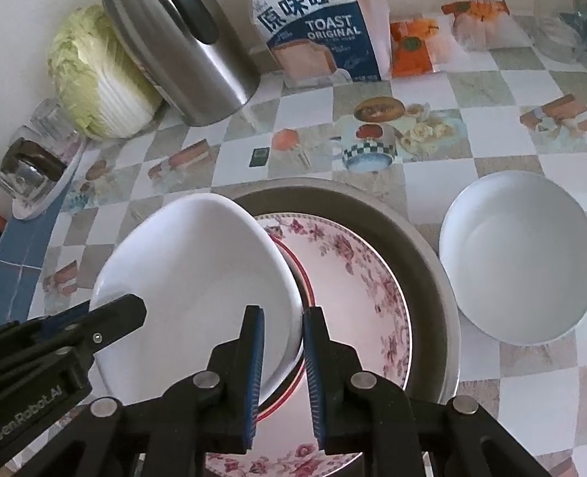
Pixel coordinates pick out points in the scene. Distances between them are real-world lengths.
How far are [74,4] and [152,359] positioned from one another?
569 mm

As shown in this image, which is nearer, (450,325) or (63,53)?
(450,325)

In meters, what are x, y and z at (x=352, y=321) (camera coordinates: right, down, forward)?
(0.039, 0.054, 0.211)

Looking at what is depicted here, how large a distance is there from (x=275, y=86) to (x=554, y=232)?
351mm

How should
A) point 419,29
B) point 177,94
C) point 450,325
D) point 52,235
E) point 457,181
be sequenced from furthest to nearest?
point 52,235, point 177,94, point 419,29, point 457,181, point 450,325

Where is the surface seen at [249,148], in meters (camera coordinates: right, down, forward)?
(-0.048, -0.098, 0.356)

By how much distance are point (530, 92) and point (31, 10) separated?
2.518 ft

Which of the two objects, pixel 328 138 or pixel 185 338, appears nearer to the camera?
pixel 185 338

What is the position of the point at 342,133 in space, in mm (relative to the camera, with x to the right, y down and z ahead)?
(50, -105, 321)

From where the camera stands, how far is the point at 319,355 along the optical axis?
9.1 cm

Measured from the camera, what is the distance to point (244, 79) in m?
0.385

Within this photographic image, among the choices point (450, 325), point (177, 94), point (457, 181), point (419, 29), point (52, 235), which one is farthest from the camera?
point (52, 235)

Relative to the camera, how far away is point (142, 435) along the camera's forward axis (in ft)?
0.204

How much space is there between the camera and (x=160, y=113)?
1.539 feet

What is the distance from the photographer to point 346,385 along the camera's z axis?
0.259 feet

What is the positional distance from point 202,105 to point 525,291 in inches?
15.41

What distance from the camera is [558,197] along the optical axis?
172 mm

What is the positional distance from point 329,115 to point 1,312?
2.069 feet

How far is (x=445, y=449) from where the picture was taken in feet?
0.201

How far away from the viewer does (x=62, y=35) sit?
0.296m

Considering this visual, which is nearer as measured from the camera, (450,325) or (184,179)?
(450,325)

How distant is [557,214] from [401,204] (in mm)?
131

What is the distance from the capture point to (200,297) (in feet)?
0.552
